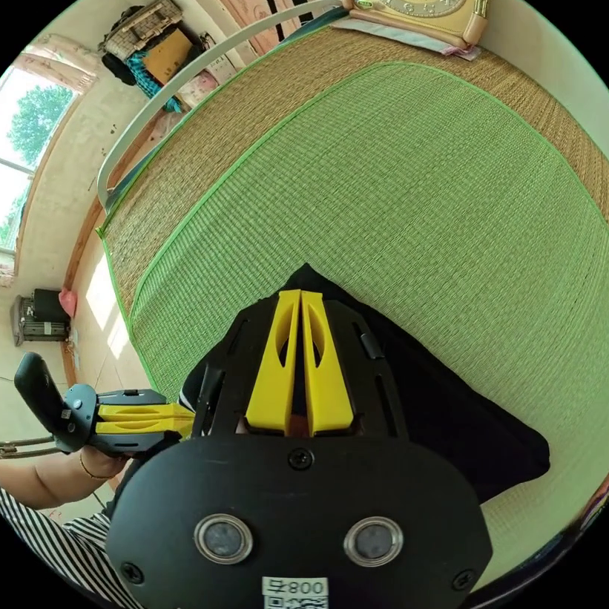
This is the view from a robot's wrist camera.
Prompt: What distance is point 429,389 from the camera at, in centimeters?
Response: roughly 18.4cm

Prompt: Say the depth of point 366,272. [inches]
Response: roughly 8.7in

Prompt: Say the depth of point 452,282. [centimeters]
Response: roughly 19.2cm

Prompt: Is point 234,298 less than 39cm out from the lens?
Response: yes

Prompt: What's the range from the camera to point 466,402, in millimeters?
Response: roughly 171mm

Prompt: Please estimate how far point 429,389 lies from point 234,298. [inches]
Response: roughly 10.0in

